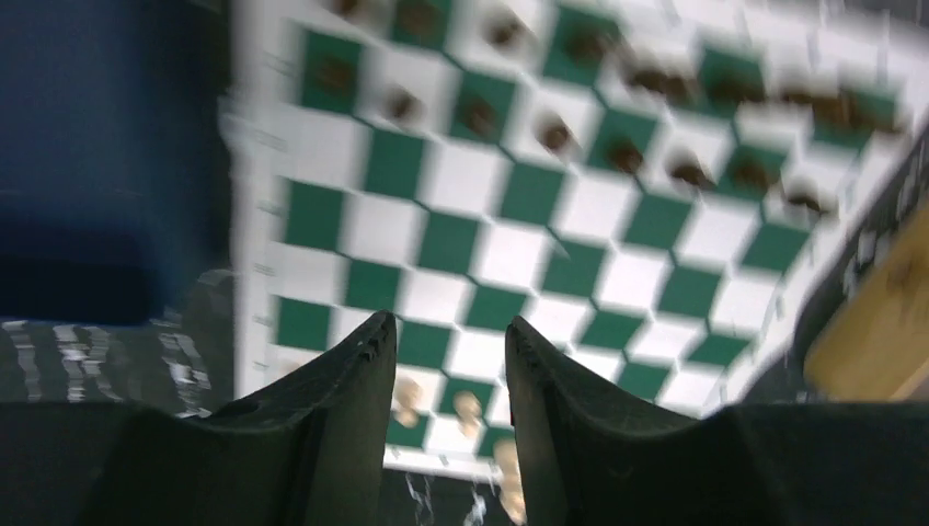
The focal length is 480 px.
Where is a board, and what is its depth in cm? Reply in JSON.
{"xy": [459, 227], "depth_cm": 26.0}
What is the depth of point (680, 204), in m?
0.255
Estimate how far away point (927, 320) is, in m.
0.246
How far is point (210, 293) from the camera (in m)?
0.277
